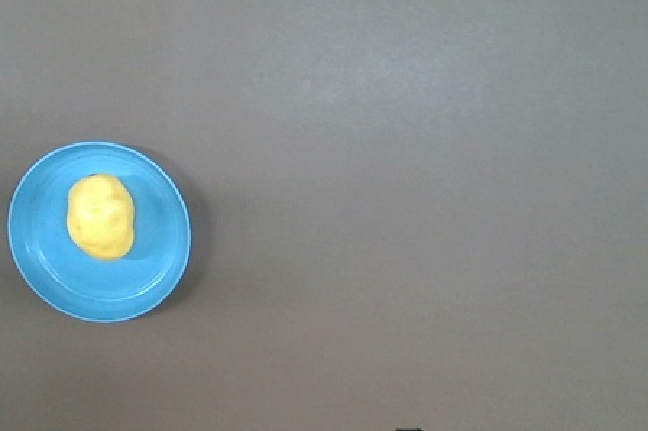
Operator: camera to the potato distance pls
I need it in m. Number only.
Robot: 0.561
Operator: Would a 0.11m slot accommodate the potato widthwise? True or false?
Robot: True.
